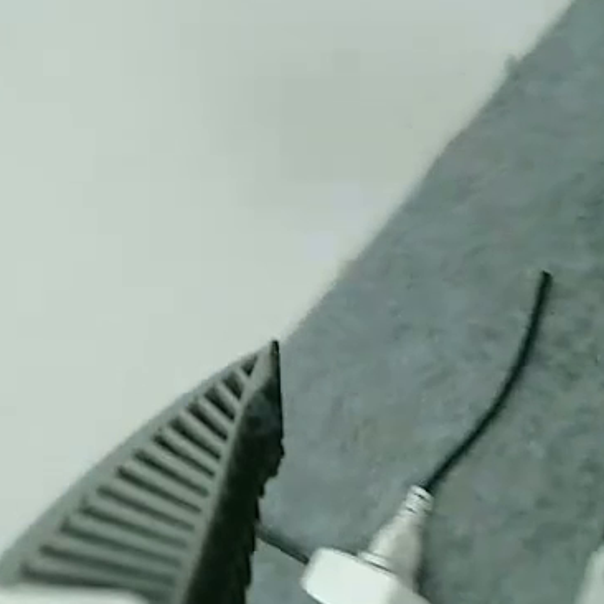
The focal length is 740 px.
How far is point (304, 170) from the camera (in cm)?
47.8
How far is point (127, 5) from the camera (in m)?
0.413
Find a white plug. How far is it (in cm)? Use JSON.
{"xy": [368, 588], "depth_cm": 28.2}
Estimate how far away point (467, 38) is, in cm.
52.8
